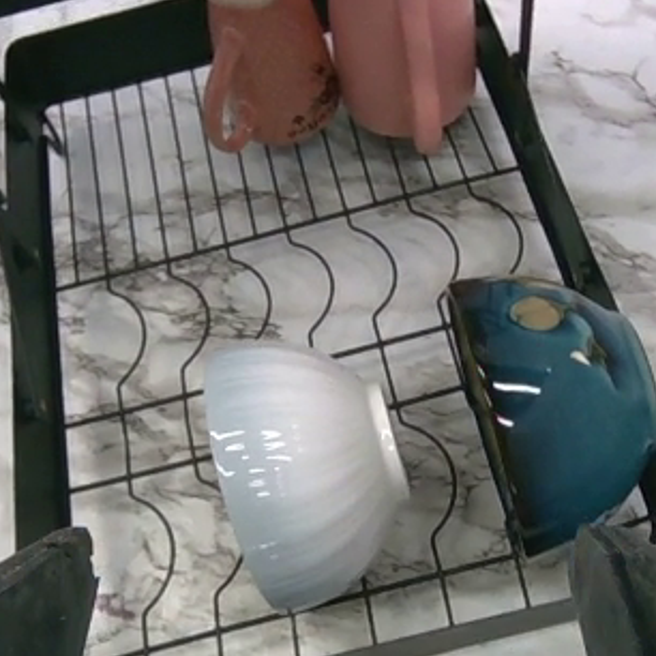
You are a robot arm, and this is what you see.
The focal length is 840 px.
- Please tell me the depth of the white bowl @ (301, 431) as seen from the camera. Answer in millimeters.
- 318 mm.
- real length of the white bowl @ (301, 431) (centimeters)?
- 10.4 cm.
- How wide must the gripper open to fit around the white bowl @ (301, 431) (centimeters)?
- 7.1 cm.
